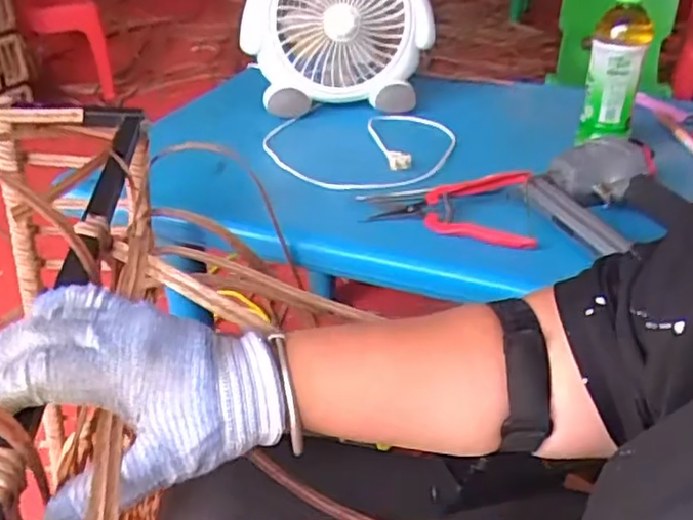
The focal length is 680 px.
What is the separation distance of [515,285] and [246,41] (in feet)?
1.794

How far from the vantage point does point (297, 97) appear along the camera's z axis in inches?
38.04

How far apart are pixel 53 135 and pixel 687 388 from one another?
22.09 inches

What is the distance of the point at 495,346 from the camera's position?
355 millimetres

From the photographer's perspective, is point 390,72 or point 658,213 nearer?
point 658,213

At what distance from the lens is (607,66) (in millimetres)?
793

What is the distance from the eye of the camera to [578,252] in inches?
25.96

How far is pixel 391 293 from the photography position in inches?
27.30

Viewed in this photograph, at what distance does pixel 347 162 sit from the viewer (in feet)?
3.157

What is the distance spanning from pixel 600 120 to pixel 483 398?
58.9 cm

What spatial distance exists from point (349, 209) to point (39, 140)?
314 millimetres

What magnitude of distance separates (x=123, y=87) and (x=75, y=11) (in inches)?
12.43

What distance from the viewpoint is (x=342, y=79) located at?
1.042m

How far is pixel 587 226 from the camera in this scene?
662mm

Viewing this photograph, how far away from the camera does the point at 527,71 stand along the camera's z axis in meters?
2.792

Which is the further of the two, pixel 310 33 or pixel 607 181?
pixel 310 33

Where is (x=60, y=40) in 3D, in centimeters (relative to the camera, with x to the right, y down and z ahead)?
(-95.2, -73.3, 225.6)

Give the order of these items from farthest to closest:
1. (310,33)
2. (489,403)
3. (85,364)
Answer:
(310,33), (489,403), (85,364)

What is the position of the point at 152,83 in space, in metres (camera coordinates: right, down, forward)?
(-0.735, -0.669, 2.561)

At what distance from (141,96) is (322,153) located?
1899 millimetres

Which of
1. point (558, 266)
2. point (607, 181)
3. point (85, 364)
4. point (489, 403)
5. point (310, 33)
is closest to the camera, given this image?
point (85, 364)

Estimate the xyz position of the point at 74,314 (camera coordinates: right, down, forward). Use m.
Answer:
(-0.141, 0.028, 0.350)

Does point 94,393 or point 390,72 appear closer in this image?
point 94,393
